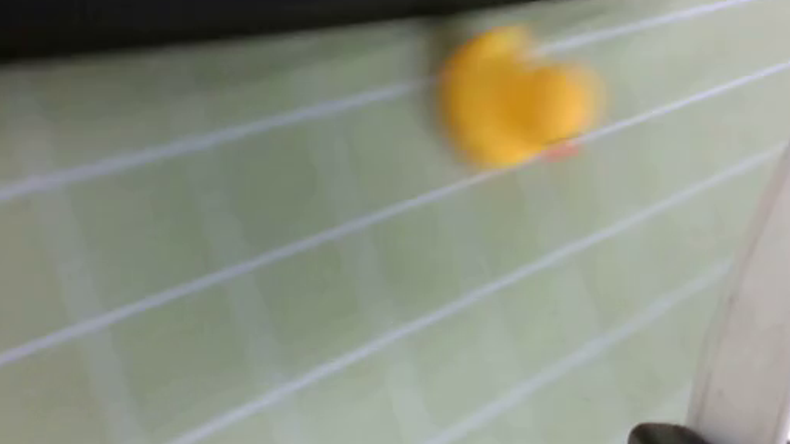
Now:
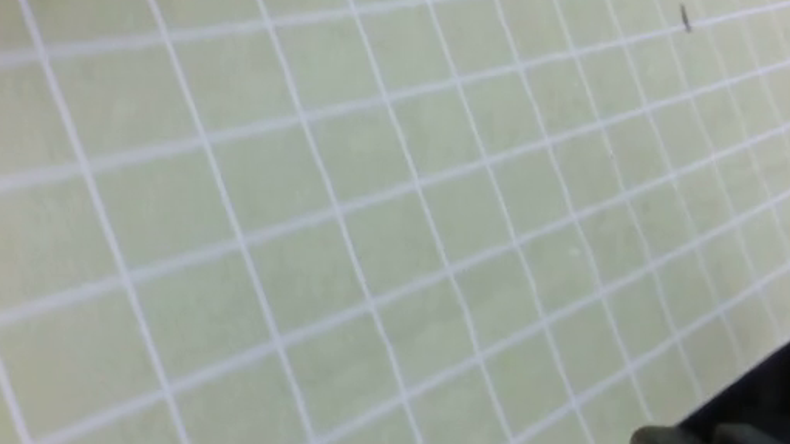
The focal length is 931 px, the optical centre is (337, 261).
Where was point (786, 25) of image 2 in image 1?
out of view
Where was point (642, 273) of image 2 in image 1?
out of view
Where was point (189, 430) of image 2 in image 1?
out of view
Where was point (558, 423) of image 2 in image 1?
out of view
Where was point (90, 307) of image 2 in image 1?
out of view
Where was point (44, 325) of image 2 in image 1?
out of view
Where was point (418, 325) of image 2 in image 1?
out of view
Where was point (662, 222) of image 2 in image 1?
out of view
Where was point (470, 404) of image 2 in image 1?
out of view
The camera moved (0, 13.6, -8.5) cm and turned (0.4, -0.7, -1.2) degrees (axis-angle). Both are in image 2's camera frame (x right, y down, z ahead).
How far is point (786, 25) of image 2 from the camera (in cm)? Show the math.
Match in image 1: out of view, so can't triangulate
Depth by eye: about 66.2 cm
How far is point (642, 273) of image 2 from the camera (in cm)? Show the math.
Match in image 1: out of view, so can't triangulate
Depth by eye: about 48.8 cm
